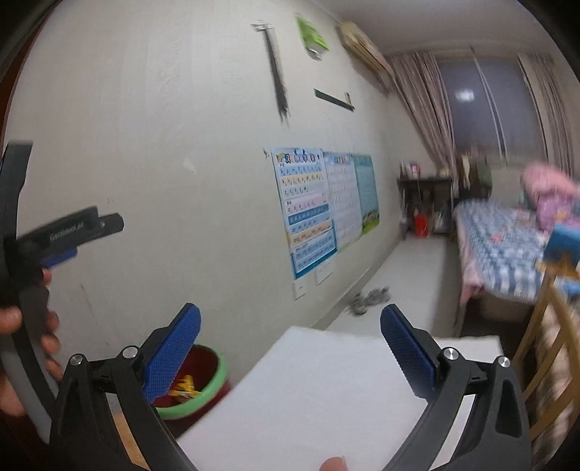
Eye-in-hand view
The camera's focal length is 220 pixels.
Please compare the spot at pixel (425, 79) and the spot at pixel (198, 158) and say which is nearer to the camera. the spot at pixel (198, 158)
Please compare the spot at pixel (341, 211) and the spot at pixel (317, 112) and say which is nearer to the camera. the spot at pixel (317, 112)
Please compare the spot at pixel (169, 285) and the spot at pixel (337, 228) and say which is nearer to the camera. the spot at pixel (169, 285)
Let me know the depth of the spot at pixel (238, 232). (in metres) around 0.774 m
